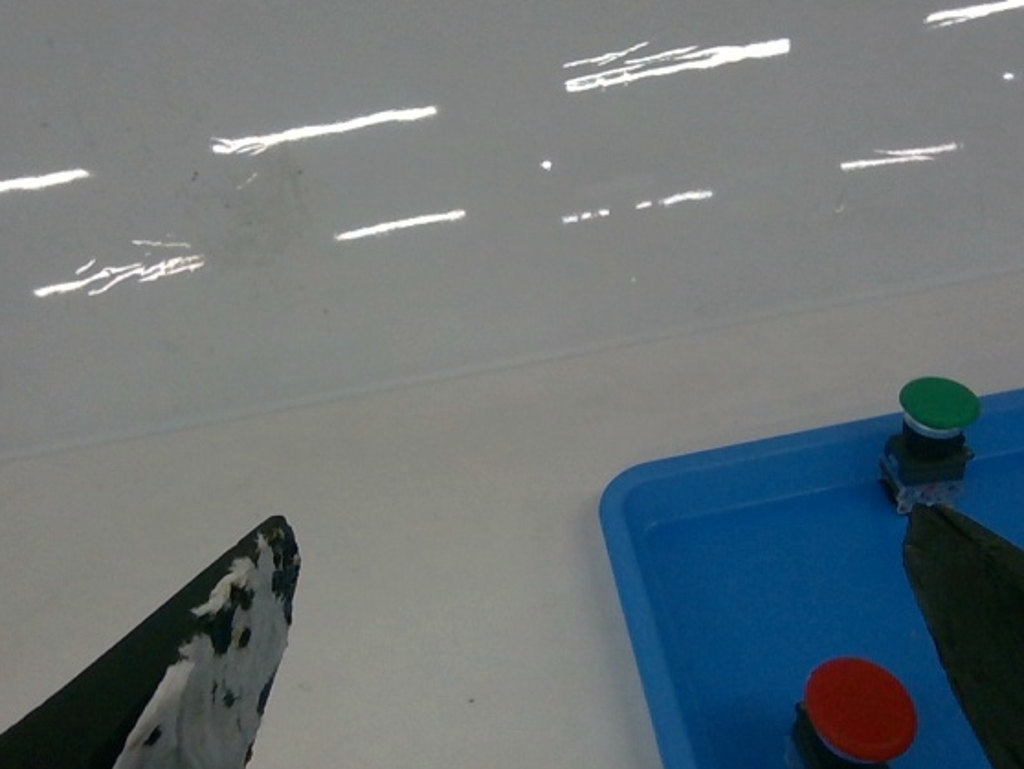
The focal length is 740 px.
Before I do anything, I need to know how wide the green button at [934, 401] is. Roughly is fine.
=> 4 centimeters
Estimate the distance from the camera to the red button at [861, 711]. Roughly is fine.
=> 27 centimeters
